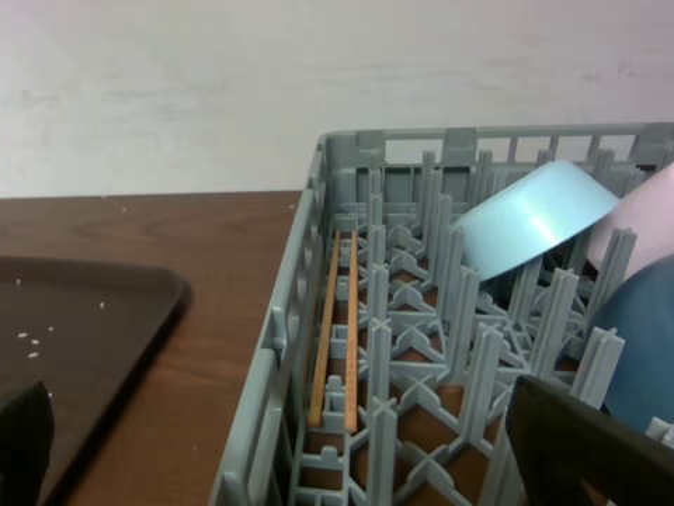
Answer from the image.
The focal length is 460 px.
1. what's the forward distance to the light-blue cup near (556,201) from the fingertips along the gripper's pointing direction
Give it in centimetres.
22 cm.
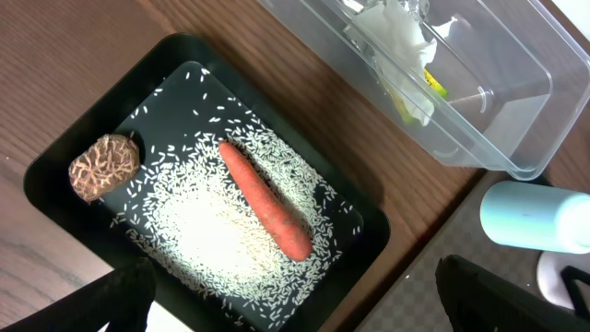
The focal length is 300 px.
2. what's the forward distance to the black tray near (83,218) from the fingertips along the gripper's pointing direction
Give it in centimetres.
15 cm.
